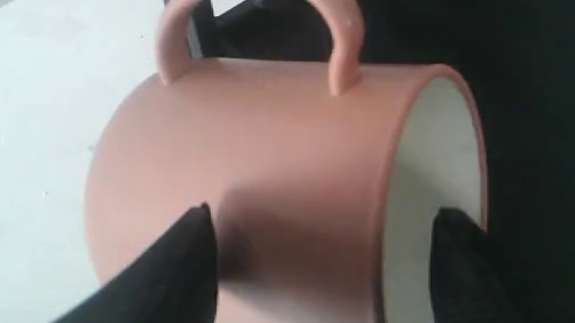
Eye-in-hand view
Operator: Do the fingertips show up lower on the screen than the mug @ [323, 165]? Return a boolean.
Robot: true
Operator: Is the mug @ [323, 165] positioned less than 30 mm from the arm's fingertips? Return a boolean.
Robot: true
